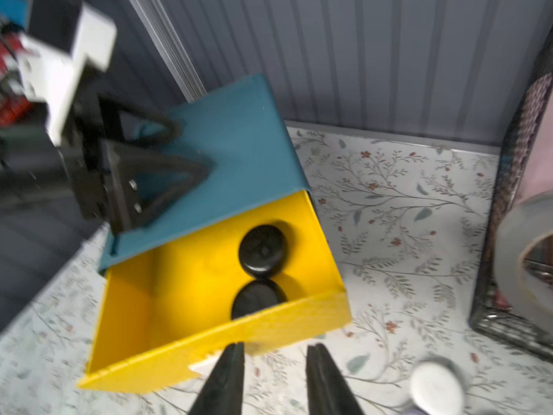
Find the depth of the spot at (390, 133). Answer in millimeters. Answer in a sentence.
The spot at (390, 133) appears at a camera distance of 534 mm.
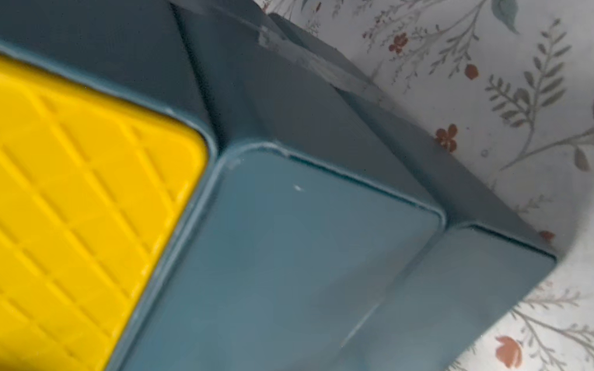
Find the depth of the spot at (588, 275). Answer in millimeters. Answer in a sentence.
The spot at (588, 275) appears at a camera distance of 154 mm.
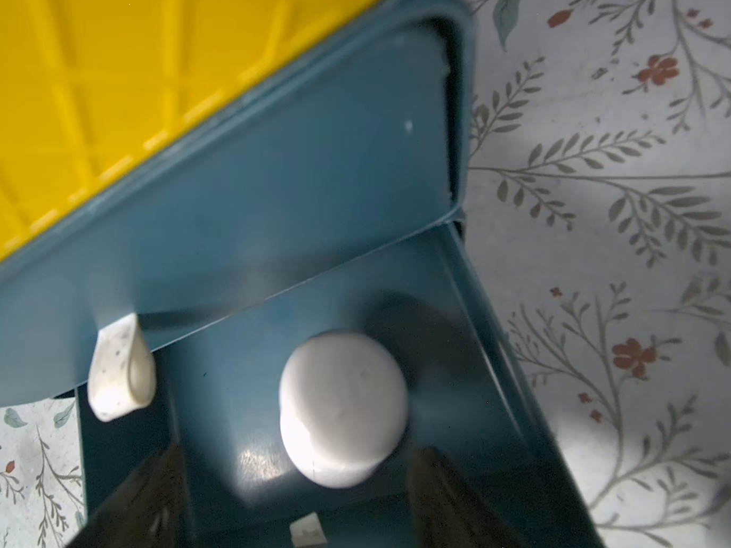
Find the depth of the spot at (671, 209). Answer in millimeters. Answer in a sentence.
The spot at (671, 209) appears at a camera distance of 166 mm.
